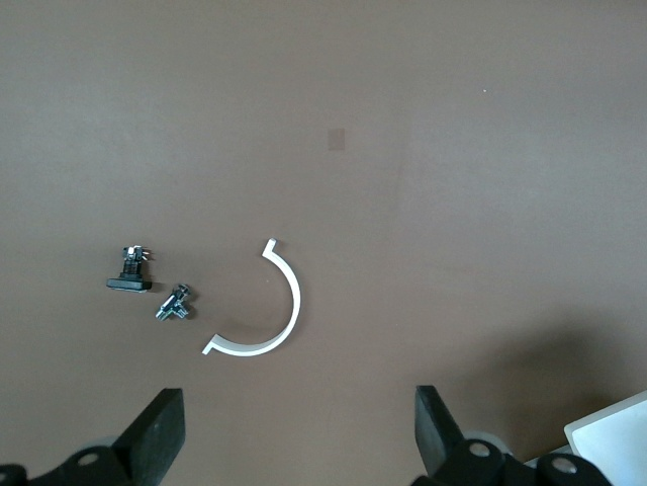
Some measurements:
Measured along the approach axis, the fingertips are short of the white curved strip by 15.6 in.
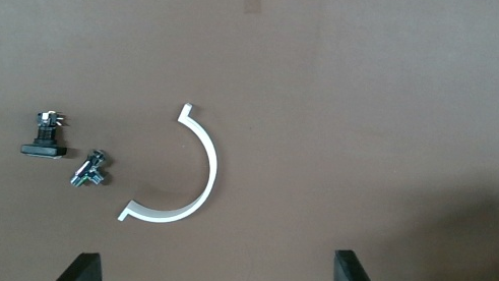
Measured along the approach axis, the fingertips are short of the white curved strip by 15.5 in.
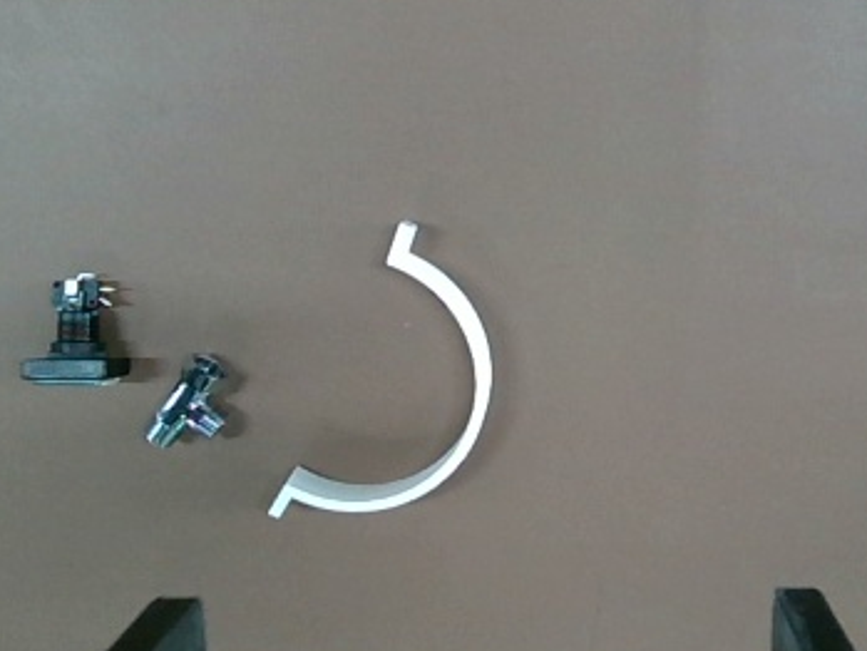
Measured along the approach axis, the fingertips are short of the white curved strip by 15.9 in.
